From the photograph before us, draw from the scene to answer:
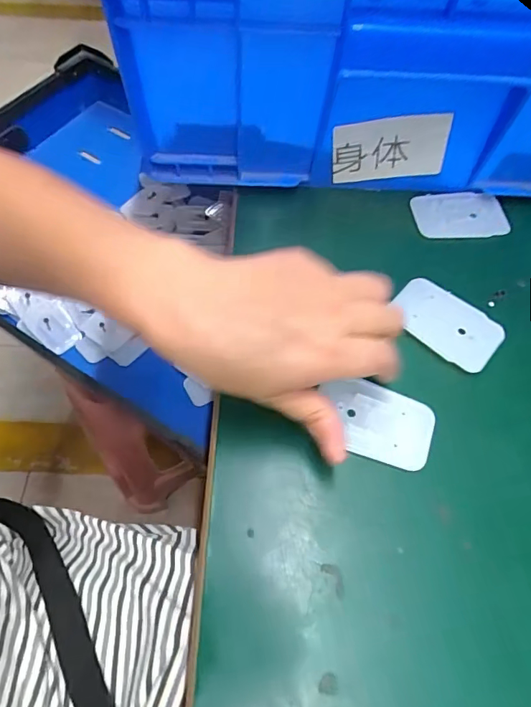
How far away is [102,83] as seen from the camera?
783 millimetres

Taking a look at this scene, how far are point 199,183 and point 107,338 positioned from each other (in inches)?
12.29

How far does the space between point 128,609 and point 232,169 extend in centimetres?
31.3

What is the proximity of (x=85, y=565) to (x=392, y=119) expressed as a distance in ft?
1.25

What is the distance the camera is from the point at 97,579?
0.33 m

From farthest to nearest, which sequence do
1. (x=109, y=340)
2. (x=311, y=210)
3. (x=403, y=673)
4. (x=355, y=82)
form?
(x=109, y=340) > (x=311, y=210) > (x=355, y=82) > (x=403, y=673)

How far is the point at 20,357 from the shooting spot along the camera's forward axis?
3.632 feet

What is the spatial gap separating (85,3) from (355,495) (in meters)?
2.46

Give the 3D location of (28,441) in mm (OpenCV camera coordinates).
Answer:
(-524, 194, 1027)

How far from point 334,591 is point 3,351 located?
1116 millimetres

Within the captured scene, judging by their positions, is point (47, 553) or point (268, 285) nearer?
point (268, 285)

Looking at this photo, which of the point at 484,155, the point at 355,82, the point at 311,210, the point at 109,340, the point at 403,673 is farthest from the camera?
the point at 109,340

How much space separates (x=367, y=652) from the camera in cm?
21.6

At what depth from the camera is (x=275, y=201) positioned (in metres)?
0.38

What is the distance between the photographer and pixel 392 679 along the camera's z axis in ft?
0.69

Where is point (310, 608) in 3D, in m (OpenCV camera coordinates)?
(0.022, 0.123, 0.225)

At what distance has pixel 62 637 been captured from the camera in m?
0.31

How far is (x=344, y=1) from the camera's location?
9.64 inches

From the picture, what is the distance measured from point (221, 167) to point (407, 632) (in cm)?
31.5

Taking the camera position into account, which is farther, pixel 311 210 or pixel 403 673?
pixel 311 210

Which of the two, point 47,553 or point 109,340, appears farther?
point 109,340

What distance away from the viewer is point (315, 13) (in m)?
0.25

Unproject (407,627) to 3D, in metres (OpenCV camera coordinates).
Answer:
(0.068, 0.131, 0.221)
